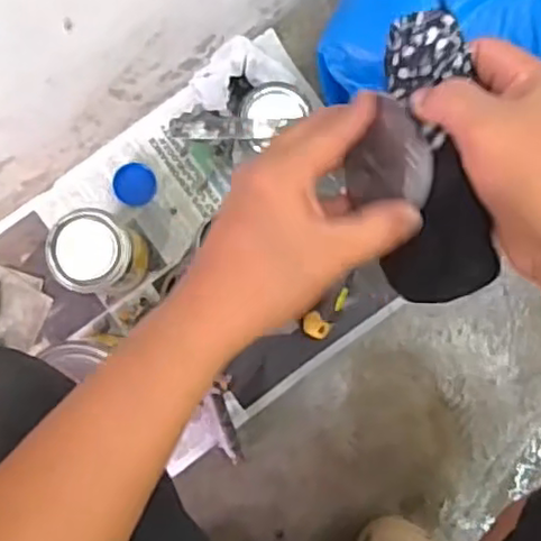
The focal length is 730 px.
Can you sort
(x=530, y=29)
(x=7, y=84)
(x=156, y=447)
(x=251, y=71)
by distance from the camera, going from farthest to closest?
(x=251, y=71), (x=530, y=29), (x=7, y=84), (x=156, y=447)

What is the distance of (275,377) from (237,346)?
40.2cm

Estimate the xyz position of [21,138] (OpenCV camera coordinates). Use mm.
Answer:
(-204, -108, 595)

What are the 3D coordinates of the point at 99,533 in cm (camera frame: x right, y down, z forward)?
(-8.3, 12.8, 35.1)

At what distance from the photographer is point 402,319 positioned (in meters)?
0.771

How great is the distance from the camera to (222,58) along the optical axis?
0.729 meters

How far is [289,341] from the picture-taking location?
77.4 cm

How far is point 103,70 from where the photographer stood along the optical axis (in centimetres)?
58.9

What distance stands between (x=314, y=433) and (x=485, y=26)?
1.404ft

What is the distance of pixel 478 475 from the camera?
0.760 metres

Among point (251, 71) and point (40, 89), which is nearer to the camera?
point (40, 89)

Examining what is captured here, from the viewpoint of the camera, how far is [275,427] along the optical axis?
759mm

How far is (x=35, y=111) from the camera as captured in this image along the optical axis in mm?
570

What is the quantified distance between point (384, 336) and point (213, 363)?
0.419 metres

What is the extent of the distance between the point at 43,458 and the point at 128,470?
0.136ft

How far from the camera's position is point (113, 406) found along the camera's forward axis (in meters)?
0.360

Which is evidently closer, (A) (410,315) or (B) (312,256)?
(B) (312,256)

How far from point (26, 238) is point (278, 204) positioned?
18.16 inches

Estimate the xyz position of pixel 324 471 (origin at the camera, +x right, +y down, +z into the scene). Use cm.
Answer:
(5.7, 21.2, 76.3)

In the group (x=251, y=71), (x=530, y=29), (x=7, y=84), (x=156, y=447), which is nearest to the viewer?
(x=156, y=447)

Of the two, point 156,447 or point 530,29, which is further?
point 530,29

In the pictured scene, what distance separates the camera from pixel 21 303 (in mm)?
756
